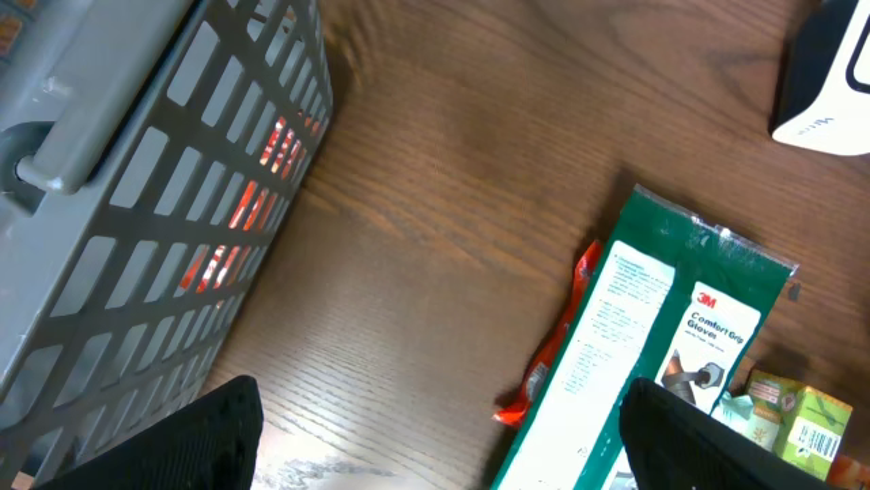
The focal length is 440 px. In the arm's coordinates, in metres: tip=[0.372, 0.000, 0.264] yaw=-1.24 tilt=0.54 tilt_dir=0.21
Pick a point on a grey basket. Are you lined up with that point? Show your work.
Grey basket: at (131, 260)
Spot straight below the gripper: (413, 313)
Gap right in the image ≈ -0.102 m
Gap up in the image ≈ 0.032 m
Image right, in the arm's axes = (cos(yaw), sin(yaw)) = (cos(-1.24), sin(-1.24)) = (0.325, -0.946)
Image up, in the arm's axes = (-sin(yaw), cos(yaw)) = (0.946, 0.325)
Move = gap right * image right + gap up * image up = -0.102 * (0.325, -0.946) + 0.032 * (0.946, 0.325) = (-0.003, 0.107) m
Target = tip + move = (0.372, 0.000) + (-0.003, 0.107) = (0.369, 0.107) m
Length of the move = sqrt((-0.003)^2 + 0.107^2) = 0.107 m
Lined up (within 0.02 m)? 0.107 >= 0.02, so no
